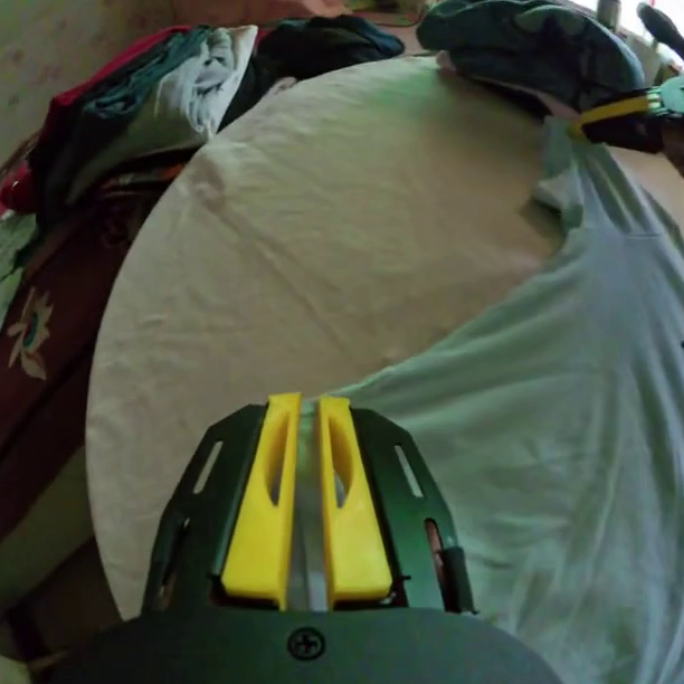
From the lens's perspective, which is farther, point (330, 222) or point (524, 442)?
point (330, 222)

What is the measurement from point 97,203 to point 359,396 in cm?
48.0

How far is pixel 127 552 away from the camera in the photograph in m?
0.133

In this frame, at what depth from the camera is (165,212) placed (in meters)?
0.254

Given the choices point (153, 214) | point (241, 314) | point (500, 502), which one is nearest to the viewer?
point (500, 502)

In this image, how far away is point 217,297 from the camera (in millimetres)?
204

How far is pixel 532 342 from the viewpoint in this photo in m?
0.170

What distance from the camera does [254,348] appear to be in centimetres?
18.5

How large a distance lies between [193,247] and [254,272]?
0.065 metres

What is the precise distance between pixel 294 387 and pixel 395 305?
7.7cm

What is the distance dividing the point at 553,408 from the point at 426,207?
162 millimetres

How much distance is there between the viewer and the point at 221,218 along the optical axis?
0.787 feet

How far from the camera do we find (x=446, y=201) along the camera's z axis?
22.8 cm

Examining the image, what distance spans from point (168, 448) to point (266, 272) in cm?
13.1

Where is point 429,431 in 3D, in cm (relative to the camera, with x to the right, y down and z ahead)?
(4.5, 4.4, 15.1)

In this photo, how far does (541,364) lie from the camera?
16.4 cm

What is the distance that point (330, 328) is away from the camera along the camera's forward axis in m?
0.187

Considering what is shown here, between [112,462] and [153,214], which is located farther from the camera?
[153,214]

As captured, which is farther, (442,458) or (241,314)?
(241,314)

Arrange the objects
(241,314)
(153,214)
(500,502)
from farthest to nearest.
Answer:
(153,214) → (241,314) → (500,502)

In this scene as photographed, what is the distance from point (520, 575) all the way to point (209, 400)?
198 mm

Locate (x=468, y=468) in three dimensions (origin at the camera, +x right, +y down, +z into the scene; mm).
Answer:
(65, 60, 142)

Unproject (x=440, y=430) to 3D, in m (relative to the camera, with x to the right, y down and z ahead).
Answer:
(0.051, 0.043, 0.151)
